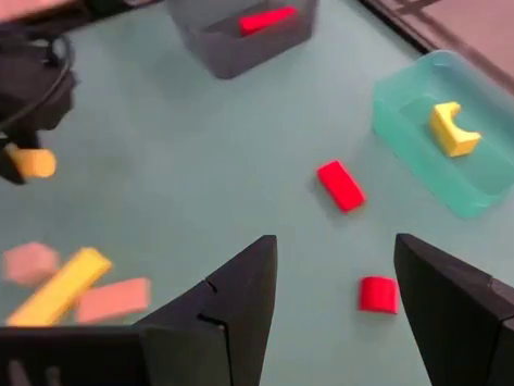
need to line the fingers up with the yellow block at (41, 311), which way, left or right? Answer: Left
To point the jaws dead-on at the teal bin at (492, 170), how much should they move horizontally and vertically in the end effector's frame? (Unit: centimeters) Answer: Right by 21.0 cm / down by 6.8 cm
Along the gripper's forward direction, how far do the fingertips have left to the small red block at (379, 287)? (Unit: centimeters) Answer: About 19.1 cm
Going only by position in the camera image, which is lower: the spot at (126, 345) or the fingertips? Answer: The spot at (126, 345)
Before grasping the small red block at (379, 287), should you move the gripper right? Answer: Yes
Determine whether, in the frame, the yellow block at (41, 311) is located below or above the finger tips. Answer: Below
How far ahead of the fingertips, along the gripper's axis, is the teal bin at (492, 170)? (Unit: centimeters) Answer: About 31.7 cm
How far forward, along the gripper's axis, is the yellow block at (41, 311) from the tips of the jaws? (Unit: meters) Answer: About 0.168 m
